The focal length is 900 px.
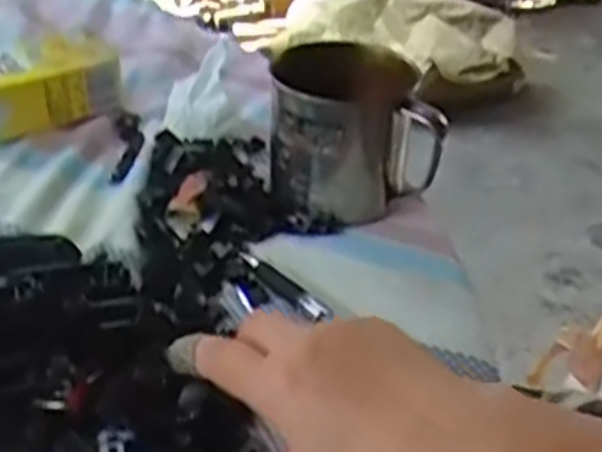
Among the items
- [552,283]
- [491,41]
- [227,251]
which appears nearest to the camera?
[227,251]

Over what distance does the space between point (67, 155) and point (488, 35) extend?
2.15 meters

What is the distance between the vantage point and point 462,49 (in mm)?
2451

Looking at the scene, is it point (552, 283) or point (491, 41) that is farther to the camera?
point (491, 41)

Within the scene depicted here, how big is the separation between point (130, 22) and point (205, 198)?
0.32 metres

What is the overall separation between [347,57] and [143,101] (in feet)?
0.62

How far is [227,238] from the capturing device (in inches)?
21.75

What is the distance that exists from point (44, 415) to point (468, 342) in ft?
0.80

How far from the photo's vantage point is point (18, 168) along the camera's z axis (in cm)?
61.7

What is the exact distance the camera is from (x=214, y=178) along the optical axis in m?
0.60

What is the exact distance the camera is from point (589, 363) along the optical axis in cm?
120.1

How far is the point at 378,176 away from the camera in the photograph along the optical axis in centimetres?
57.9

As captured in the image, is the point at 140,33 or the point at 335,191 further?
the point at 140,33

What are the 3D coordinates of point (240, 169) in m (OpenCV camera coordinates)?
(-0.042, -0.039, 0.624)

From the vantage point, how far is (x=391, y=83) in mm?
578

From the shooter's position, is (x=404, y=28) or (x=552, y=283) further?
(x=404, y=28)

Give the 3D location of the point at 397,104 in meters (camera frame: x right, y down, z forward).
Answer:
(0.061, -0.076, 0.564)

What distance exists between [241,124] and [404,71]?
5.61 inches

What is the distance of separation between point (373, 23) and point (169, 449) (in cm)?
244.6

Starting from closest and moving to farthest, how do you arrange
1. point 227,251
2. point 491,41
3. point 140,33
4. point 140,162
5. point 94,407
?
point 94,407 < point 227,251 < point 140,162 < point 140,33 < point 491,41

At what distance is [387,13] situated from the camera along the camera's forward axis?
2.71 meters

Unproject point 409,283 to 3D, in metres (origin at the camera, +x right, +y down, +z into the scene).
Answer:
(0.065, 0.035, 0.536)

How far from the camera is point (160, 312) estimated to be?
17.63 inches
